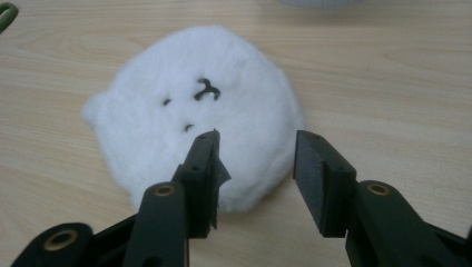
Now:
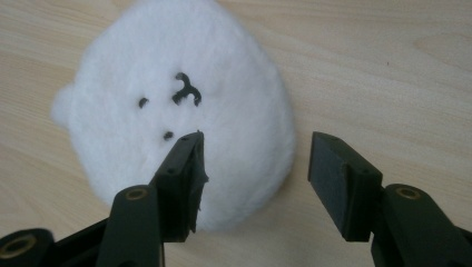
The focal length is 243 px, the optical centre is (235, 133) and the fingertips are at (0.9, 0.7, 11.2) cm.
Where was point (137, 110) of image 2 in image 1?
[162, 107]
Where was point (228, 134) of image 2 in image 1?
[243, 121]
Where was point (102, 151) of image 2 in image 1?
[126, 138]
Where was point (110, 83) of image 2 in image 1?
[140, 87]
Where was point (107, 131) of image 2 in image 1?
[132, 123]
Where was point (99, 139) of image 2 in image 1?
[124, 129]
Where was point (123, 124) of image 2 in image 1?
[148, 117]
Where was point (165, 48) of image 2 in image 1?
[191, 60]
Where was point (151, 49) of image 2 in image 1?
[179, 61]
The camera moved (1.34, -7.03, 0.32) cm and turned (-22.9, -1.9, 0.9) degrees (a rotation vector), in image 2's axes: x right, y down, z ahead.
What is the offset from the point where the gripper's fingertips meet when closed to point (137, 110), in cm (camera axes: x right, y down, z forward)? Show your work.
In image 1: (162, 107)
Lens distortion: small
Corrected for the turn = (162, 107) rotated by (22.9, 1.9, -0.9) degrees = (160, 0)
Parallax in y = 0 − 110 = -110 px
Pixels from centre = 0 − 133 = -133 px
Depth = (focal length × move down − pixels from centre × move ahead) / parallax = (243 × (-7.03) − (-133) × 0.32) / (-110) = (-1708.29 − (-42.56)) / (-110) = -1665.73 / (-110) = 15.1 cm
Right of the camera = (x − centre x) × depth / focal length = (137 − 235) × 15.1 / 243 = -6.1 cm
Down from the camera = (y − centre y) × depth / focal length = (110 − 133) × 15.1 / 243 = -1.4 cm
From the fingertips = (right, down, depth) − fingertips = (-6.1, -1.4, 15.1) − (0.9, 0.7, 11.2) = (-7.0, -2.1, 3.9) cm
Between the fingers? no
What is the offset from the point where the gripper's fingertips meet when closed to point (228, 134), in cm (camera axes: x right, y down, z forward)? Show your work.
In image 1: (243, 121)
Lens distortion: small
Corrected for the turn = (243, 121) rotated by (22.9, 1.9, -0.9) degrees = (251, 16)
Parallax in y = 16 − 134 = -118 px
Pixels from centre = 16 − 133 = -117 px
Depth = (focal length × move down − pixels from centre × move ahead) / parallax = (243 × (-7.03) − (-117) × 0.32) / (-118) = (-1708.29 − (-37.44)) / (-118) = -1670.85 / (-118) = 14.2 cm
Right of the camera = (x − centre x) × depth / focal length = (228 − 235) × 14.2 / 243 = -0.4 cm
Down from the camera = (y − centre y) × depth / focal length = (134 − 133) × 14.2 / 243 = 0.1 cm
From the fingertips = (right, down, depth) − fingertips = (-0.4, 0.1, 14.2) − (0.9, 0.7, 11.2) = (-1.3, -0.6, 3.0) cm
Between the fingers? no
